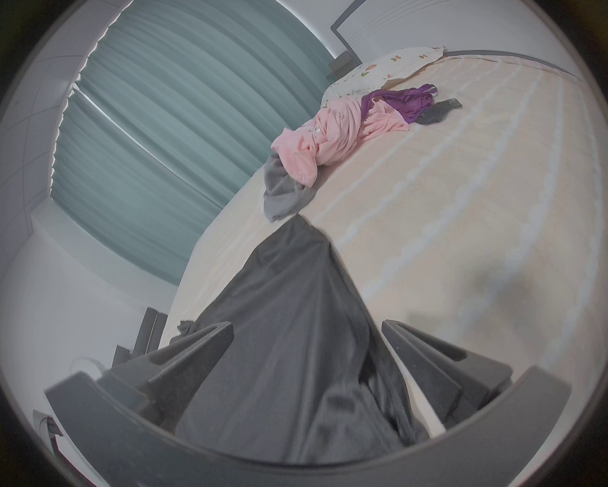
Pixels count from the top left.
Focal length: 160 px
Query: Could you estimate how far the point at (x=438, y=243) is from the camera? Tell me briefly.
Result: Close to 5.0in.
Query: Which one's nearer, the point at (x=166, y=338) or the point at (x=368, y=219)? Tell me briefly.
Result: That would be the point at (x=368, y=219).
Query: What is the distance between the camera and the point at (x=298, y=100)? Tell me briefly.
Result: It's 44.2in away.
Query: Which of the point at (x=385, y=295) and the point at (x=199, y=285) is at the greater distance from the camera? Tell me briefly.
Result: It would be the point at (x=199, y=285).
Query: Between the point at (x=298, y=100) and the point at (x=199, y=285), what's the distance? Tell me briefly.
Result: Around 60.0in.
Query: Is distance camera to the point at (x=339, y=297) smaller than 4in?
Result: no
